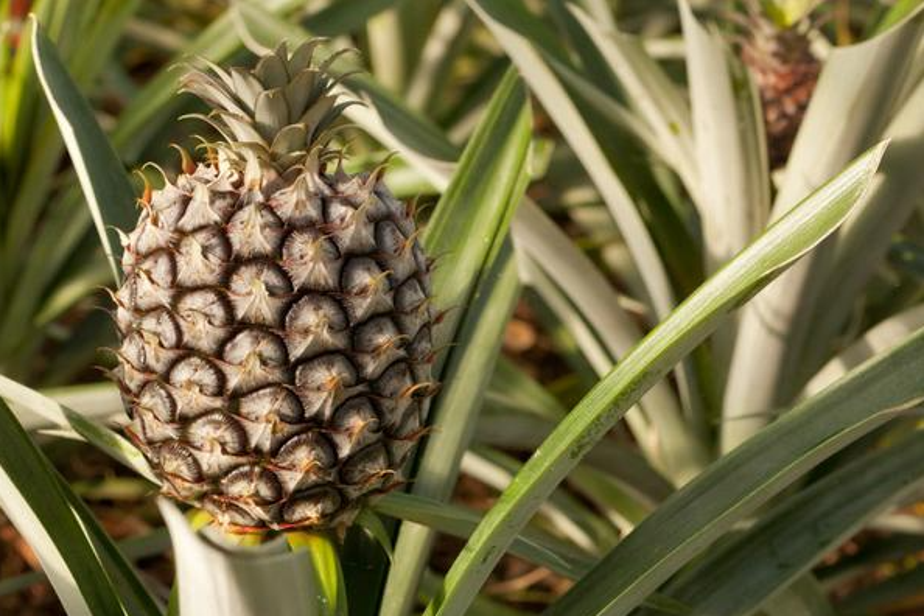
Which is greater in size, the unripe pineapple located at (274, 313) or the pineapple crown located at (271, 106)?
unripe pineapple
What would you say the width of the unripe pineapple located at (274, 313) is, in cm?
11.8
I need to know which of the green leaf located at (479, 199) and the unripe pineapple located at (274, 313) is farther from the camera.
green leaf
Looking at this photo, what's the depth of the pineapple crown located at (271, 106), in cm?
82.5
